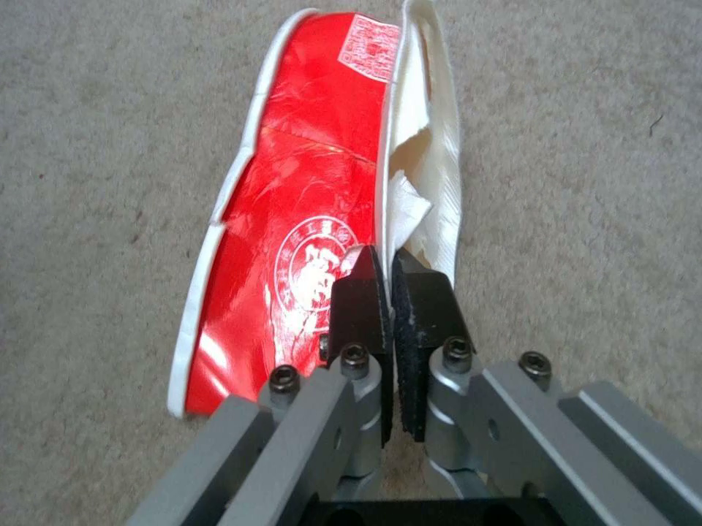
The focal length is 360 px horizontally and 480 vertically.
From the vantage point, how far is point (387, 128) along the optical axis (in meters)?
0.149

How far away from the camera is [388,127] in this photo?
150 mm

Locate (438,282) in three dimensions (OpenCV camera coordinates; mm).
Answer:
(29, 5, 118)

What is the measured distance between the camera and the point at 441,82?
0.542ft

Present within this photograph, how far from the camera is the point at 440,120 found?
0.167 metres

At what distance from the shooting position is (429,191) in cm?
16.5

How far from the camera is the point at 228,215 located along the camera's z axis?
176 millimetres

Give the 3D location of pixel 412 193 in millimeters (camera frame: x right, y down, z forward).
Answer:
(26, -23, 155)

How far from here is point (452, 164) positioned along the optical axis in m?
0.170

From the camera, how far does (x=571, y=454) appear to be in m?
0.061

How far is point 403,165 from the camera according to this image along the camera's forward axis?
0.517 ft

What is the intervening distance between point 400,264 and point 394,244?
15 mm

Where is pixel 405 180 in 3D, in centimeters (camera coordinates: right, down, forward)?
(2.4, -2.7, 15.6)
